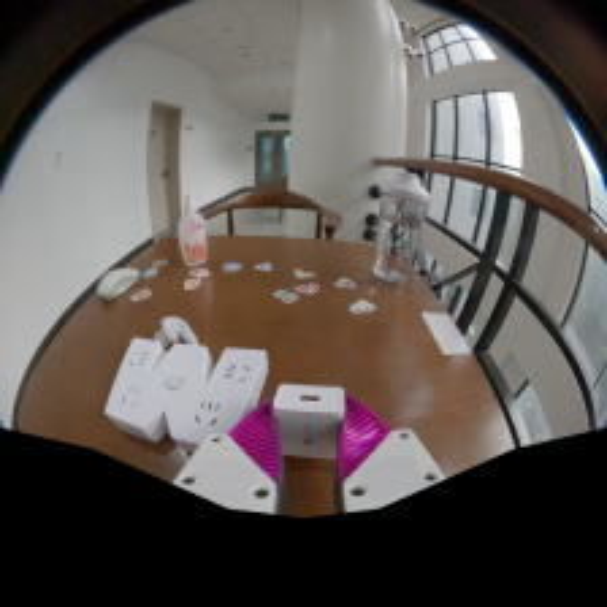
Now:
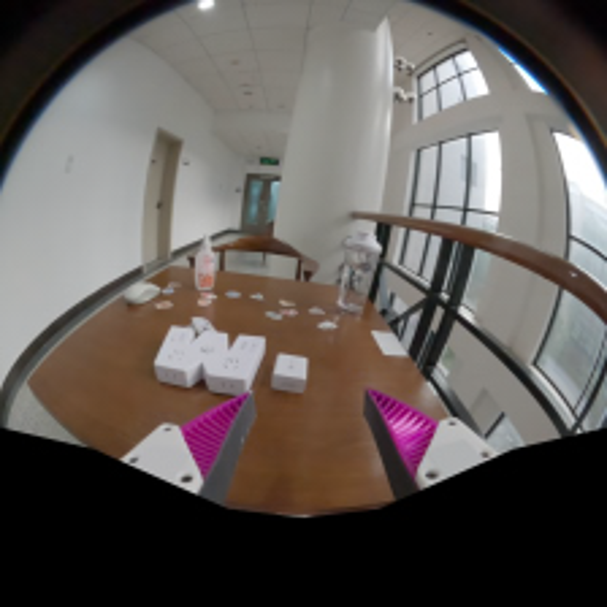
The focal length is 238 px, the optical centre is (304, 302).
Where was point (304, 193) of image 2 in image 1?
[319, 141]
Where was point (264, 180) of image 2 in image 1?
[275, 136]
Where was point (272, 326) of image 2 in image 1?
[283, 314]
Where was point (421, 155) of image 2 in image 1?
[437, 108]
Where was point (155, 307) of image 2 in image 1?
[131, 300]
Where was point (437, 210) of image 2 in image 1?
[458, 161]
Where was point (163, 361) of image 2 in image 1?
[115, 409]
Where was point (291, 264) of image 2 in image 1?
[310, 218]
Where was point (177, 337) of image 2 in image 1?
[137, 358]
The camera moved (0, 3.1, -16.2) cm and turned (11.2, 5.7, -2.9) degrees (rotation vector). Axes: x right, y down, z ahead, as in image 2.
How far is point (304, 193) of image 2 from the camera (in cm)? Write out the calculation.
Match in image 1: (319, 141)
Lens distortion: too large to triangulate
Estimated depth ~ 154.6 cm
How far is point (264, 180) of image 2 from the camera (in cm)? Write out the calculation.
Match in image 1: (275, 136)
Lens distortion: too large to triangulate
Estimated depth ~ 660.1 cm
